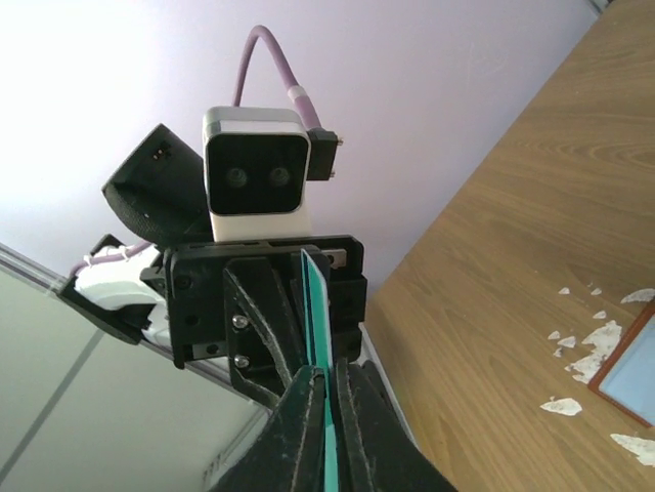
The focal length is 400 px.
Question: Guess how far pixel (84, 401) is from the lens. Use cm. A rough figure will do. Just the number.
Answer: 80

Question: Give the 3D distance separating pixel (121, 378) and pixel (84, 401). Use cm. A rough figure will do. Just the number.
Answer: 9

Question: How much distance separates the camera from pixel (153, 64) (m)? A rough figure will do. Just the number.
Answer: 0.63

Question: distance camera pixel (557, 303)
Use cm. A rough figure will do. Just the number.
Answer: 42

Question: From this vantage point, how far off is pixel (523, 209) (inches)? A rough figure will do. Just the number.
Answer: 22

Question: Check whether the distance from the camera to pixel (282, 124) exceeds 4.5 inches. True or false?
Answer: True.

